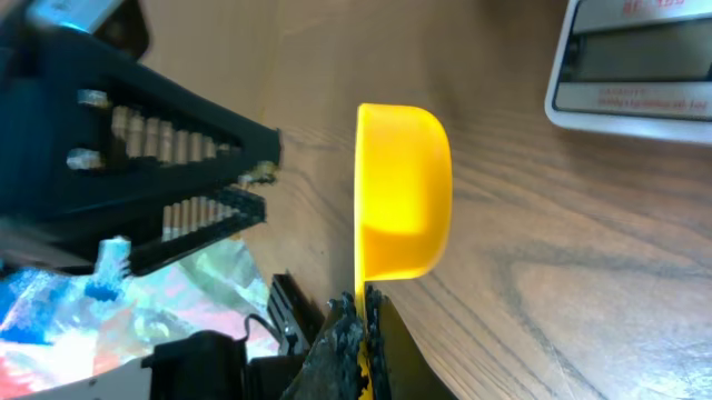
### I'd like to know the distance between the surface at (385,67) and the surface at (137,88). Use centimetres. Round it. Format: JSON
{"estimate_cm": 29}

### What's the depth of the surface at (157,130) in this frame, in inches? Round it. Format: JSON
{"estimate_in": 5}

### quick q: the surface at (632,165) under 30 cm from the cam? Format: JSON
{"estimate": true}

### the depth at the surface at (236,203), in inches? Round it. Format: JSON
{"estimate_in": 8}

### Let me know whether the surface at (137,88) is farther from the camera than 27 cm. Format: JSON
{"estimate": false}

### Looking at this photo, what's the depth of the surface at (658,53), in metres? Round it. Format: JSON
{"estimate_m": 0.15}

